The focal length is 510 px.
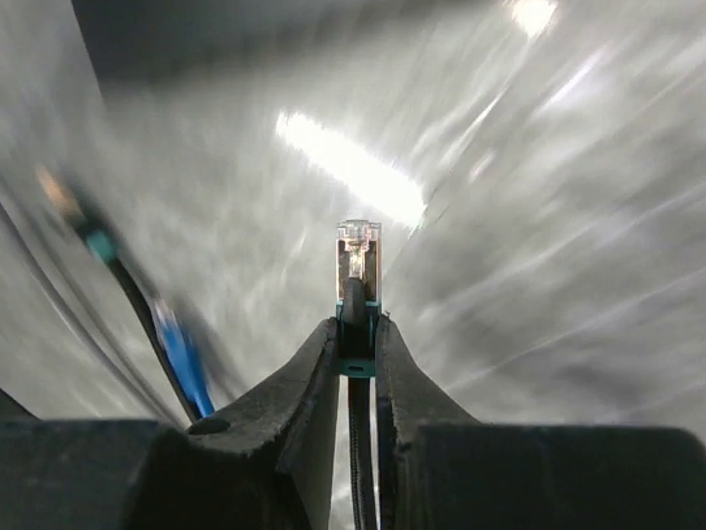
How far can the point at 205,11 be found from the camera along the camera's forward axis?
0.173m

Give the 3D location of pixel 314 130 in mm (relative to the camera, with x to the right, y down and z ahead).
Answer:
(-14, -49, 187)

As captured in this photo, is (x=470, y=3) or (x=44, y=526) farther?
(x=470, y=3)

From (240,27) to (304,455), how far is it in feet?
0.529

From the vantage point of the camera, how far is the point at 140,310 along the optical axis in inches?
9.25

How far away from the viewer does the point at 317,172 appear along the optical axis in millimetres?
191

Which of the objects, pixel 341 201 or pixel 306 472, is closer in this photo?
pixel 306 472

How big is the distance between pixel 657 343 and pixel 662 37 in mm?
94

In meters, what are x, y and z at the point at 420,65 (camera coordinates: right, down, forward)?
(0.022, -0.065, 0.167)

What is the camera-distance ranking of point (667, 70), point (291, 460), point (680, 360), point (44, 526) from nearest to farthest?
point (44, 526), point (291, 460), point (667, 70), point (680, 360)

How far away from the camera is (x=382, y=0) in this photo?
16.5cm

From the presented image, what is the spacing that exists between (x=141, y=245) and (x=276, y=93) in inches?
3.84

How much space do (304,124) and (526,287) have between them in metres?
0.098

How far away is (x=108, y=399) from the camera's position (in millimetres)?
274

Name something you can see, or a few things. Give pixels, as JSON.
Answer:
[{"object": "clear plug", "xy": [357, 253]}]

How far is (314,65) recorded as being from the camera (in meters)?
0.180

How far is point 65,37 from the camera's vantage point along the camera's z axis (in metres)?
0.216

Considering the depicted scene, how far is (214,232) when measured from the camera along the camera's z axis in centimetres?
21.7
